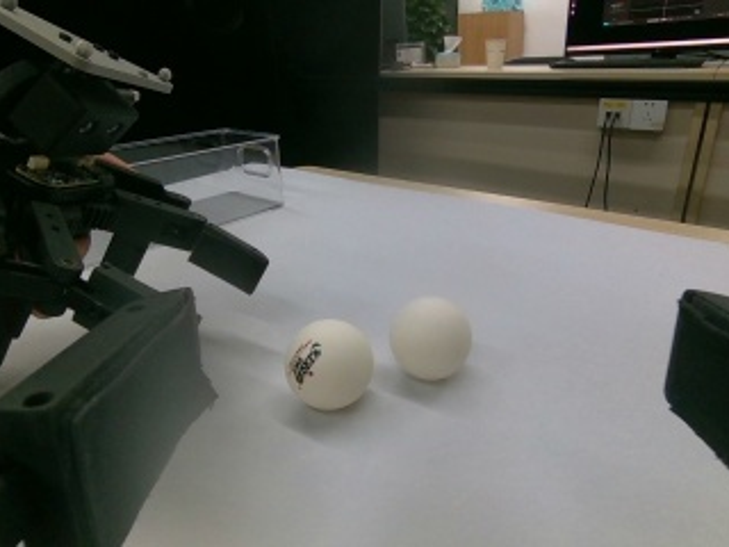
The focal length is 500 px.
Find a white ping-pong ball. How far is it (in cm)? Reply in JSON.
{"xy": [429, 327], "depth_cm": 22.4}
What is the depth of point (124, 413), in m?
0.066
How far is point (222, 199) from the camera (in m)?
0.463
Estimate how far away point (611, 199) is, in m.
1.504
